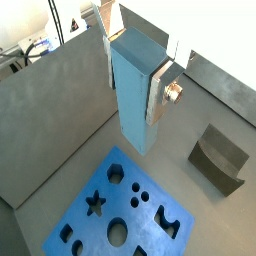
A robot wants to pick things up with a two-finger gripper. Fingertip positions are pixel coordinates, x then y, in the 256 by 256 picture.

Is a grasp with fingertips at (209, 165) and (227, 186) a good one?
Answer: No

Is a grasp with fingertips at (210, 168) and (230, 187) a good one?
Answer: No

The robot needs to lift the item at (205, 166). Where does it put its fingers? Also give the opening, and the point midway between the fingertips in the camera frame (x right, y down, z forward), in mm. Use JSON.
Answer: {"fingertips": [[214, 188], [219, 163]], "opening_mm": 60, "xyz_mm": [234, 88, 394]}

